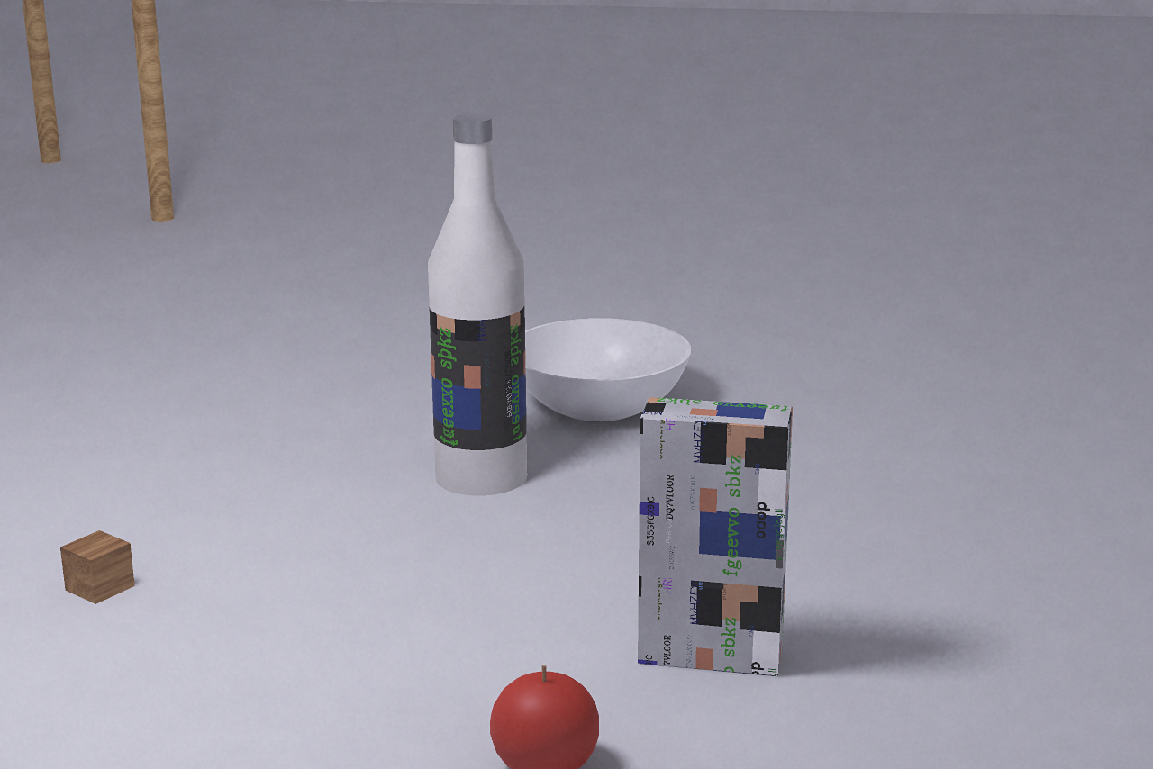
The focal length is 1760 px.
Order the box at (712, 534) and the bottle at (477, 330) by distance to the camera: which is closest?
[a] the box [b] the bottle
Answer: a
How do the cube at (97, 566) and the bowl at (603, 360) compare, which is closer to the camera?
[a] the bowl [b] the cube
Answer: b
Which is closer to the camera if you compare pixel (676, 601) and pixel (1137, 41)?
[a] pixel (1137, 41) [b] pixel (676, 601)
Answer: b
Depth estimate for pixel (546, 717), please.
[a] 6 feet [b] 2 feet [c] 3 feet
Answer: c
closer to camera: pixel (628, 348) or pixel (448, 230)?
[a] pixel (628, 348) [b] pixel (448, 230)
Answer: b
